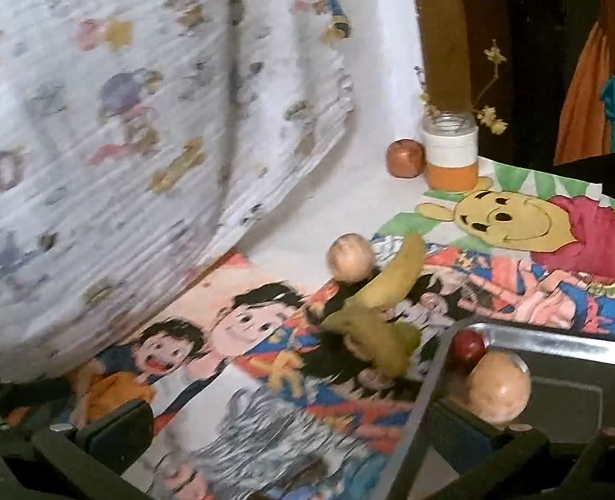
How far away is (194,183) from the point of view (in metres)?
0.432

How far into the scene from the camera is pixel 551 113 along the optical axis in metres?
0.786

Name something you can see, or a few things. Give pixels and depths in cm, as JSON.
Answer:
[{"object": "big tan ball fruit", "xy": [499, 388], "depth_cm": 27.3}, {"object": "tray", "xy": [570, 358], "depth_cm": 32.0}]

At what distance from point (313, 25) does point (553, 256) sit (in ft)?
1.324

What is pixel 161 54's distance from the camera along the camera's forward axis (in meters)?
0.357

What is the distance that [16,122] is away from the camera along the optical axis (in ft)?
0.912

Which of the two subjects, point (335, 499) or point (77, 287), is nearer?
point (335, 499)

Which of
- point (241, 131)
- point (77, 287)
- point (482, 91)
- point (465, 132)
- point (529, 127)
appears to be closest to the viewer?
point (77, 287)

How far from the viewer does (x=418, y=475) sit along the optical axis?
0.271 meters

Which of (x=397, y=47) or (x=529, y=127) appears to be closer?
(x=397, y=47)

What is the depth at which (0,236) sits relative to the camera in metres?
0.296

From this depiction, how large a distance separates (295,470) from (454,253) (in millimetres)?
305

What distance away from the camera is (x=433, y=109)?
0.608 metres

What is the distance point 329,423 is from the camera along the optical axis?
32.3cm

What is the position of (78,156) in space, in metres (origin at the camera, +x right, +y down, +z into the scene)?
(-0.198, -0.087, 0.329)

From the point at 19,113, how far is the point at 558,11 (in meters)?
0.925

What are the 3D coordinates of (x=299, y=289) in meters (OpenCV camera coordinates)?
(-0.009, 0.044, 0.483)

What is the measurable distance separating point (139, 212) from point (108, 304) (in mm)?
98
